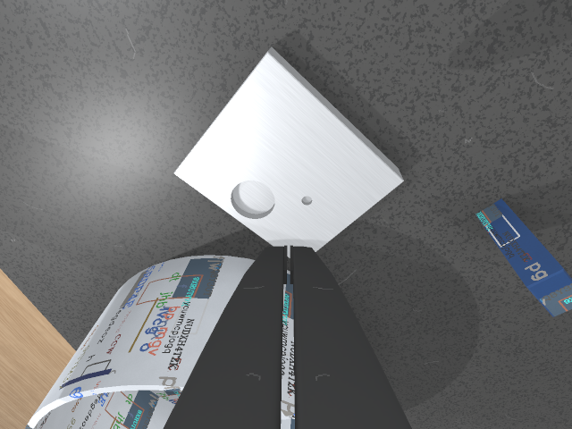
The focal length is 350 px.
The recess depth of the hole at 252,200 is 0.6 centimeters.
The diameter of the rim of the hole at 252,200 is 2.8 centimeters.
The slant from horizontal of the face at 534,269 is 90 degrees.
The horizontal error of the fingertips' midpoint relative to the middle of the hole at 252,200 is 4.1 centimeters.
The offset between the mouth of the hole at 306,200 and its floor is 0.3 centimeters.
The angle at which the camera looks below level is 57 degrees.
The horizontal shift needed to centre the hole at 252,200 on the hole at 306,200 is 3.4 centimeters.
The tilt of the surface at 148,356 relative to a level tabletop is 90 degrees.
